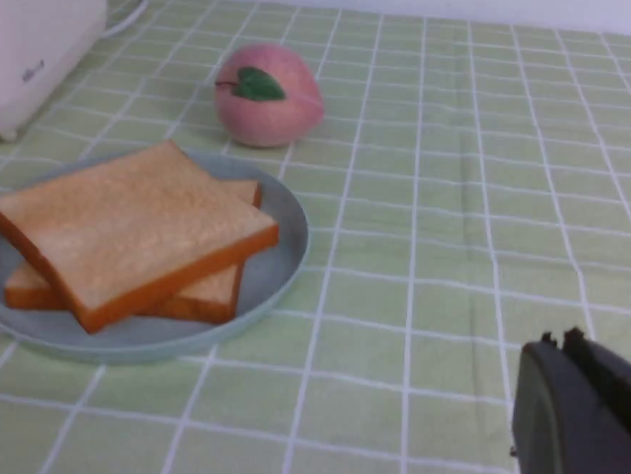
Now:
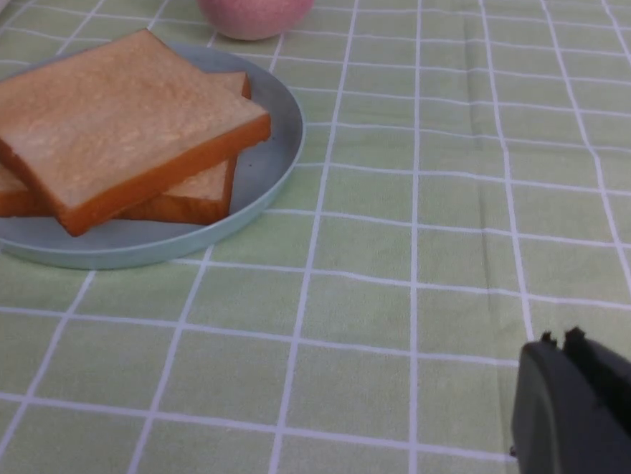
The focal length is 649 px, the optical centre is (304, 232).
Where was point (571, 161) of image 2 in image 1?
[557, 275]
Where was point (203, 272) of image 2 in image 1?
[207, 370]
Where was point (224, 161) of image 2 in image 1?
[233, 265]
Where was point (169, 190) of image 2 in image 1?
[181, 292]
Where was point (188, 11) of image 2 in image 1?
[205, 117]
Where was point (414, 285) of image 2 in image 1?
[406, 390]
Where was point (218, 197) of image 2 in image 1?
[226, 300]
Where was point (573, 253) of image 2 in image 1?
hidden
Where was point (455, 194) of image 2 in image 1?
[447, 302]
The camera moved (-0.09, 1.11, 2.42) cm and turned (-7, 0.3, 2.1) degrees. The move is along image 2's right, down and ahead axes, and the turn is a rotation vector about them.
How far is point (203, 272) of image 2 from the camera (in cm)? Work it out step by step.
In image 1: (207, 370)
Lens distortion: small
Without the rotation = (207, 370) rotated by (7, -0.3, -2.1) degrees = (209, 292)
Shift in y = 292 - 272 = 20 px
Pixels from centre = 292 - 232 = 60 px
Depth = (focal length * move down - pixels from centre * move ahead) / shift = (649 * 1.11 - 60 * 2.42) / 20 = (720.39 - 145.2) / 20 = 575.19 / 20 = 28.8 cm
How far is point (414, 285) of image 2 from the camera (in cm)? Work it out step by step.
In image 1: (406, 390)
Lens distortion: small
Without the rotation = (406, 390) rotated by (7, -0.3, -2.1) degrees = (405, 304)
Shift in y = 304 - 285 = 19 px
Pixels from centre = 304 - 232 = 72 px
Depth = (focal length * move down - pixels from centre * move ahead) / shift = (649 * 1.11 - 72 * 2.42) / 19 = (720.39 - 174.24) / 19 = 546.15 / 19 = 28.7 cm
